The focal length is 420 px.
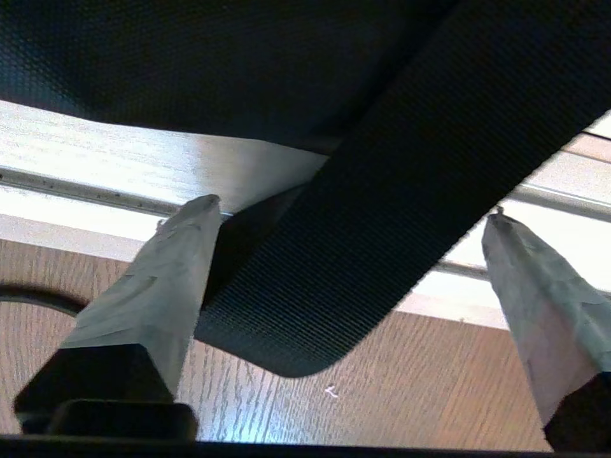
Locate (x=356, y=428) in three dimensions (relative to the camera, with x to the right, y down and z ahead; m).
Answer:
(0.038, 0.151, 0.310)

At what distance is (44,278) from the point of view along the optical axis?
0.772 ft

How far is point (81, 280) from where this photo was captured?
0.235m

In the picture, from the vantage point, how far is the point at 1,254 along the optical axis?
22.6cm

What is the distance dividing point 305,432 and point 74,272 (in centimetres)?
19.5

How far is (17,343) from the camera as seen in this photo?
25.3 cm

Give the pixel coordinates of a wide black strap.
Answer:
(365, 267)

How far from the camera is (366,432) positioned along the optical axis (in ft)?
1.032

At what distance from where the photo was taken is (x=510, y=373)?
30.3 cm

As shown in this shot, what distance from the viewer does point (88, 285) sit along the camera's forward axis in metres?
0.236

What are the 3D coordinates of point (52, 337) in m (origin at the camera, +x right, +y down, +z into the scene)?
(-0.153, 0.066, 0.252)

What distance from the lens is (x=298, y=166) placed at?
16.0 cm
